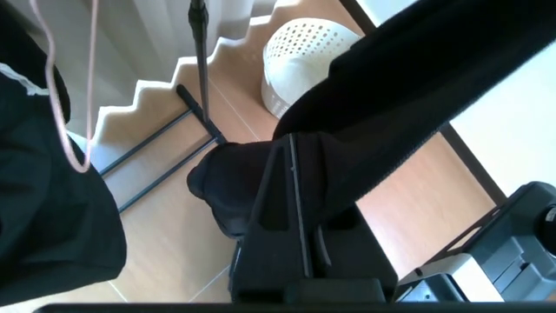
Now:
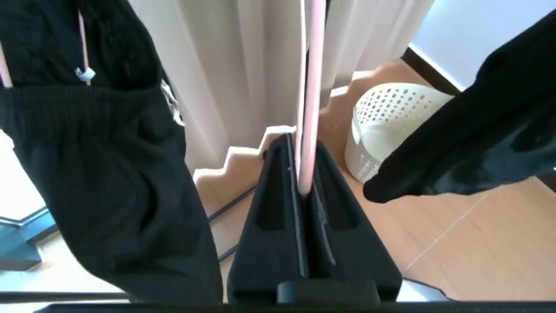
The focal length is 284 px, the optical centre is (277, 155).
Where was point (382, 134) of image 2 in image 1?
[299, 67]
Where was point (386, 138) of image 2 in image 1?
[303, 72]
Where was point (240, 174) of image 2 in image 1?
[152, 110]
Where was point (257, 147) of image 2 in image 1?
[169, 80]
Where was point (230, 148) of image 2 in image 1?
[139, 82]
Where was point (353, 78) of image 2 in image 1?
[276, 6]
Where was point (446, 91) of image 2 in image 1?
[363, 27]
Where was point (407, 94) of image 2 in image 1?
[321, 30]
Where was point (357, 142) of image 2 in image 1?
[268, 83]
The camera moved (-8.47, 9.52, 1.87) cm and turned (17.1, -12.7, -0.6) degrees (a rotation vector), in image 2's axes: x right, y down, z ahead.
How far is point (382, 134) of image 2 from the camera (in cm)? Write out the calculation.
Match in image 1: (299, 67)
Lens distortion: small
Corrected for the turn = (299, 67) rotated by (-17.1, 12.7, 0.6) degrees = (363, 154)
Parallax in y = 154 - 134 = 20 px
Pixels from centre = 154 - 155 = -1 px
Depth = (focal length * move down - pixels from centre * move ahead) / parallax = (284 * 9.52 - (-1) * 1.87) / 20 = (2703.68 - (-1.87)) / 20 = 2705.55 / 20 = 135.3 cm
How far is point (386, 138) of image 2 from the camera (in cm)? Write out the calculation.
Match in image 1: (303, 72)
Lens distortion: small
Corrected for the turn = (303, 72) rotated by (-17.1, 12.7, 0.6) degrees = (367, 158)
Parallax in y = 158 - 138 = 20 px
Pixels from centre = 158 - 155 = 3 px
Depth = (focal length * move down - pixels from centre * move ahead) / parallax = (284 * 9.52 - 3 * 1.87) / 20 = (2703.68 - 5.61) / 20 = 2698.07 / 20 = 134.9 cm
